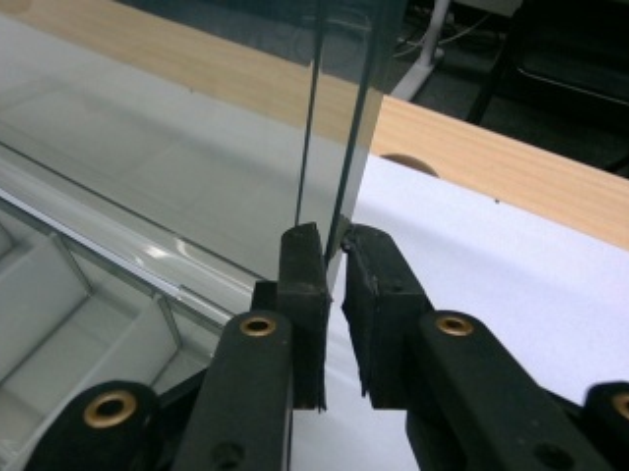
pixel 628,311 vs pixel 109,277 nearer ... pixel 109,277
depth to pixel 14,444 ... 5.6 inches
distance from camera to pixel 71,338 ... 6.6 inches
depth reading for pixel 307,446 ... 6.0 inches
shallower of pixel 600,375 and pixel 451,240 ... pixel 600,375
